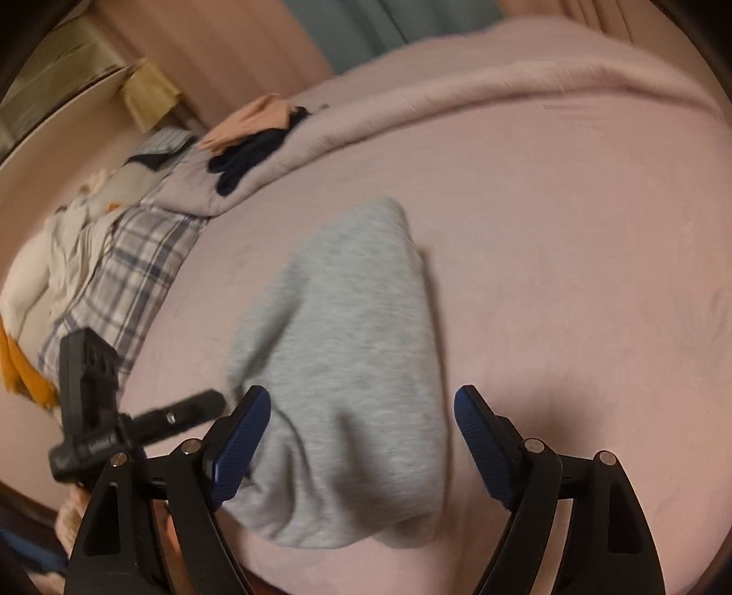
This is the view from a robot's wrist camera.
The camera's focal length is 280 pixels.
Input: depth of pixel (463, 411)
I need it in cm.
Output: approx. 9.9 cm
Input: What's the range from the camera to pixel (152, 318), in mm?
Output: approx. 653 mm
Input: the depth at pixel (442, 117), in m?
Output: approx. 0.432 m
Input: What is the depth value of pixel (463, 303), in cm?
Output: approx. 22.0 cm
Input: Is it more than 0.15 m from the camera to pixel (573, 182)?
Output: yes
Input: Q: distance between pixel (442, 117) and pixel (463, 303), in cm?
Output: approx. 42.8 cm
